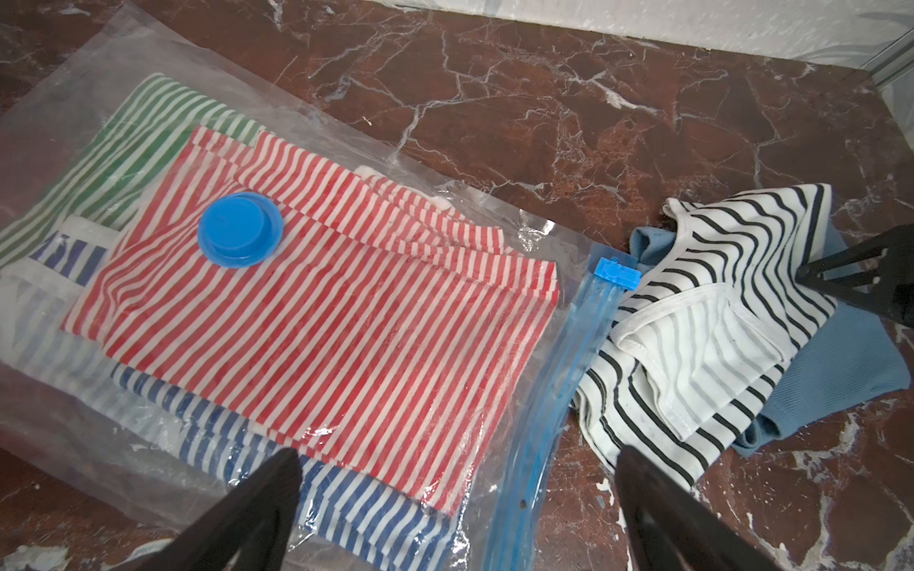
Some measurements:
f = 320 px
Assuming x increases rightward, does the round blue valve cap at column 239, row 232 have a smaller x-coordinate than the image's centre pixel? yes
Which way, left or right, should the robot turn its wrist to bring the round blue valve cap at column 239, row 232 to the middle of the picture? left
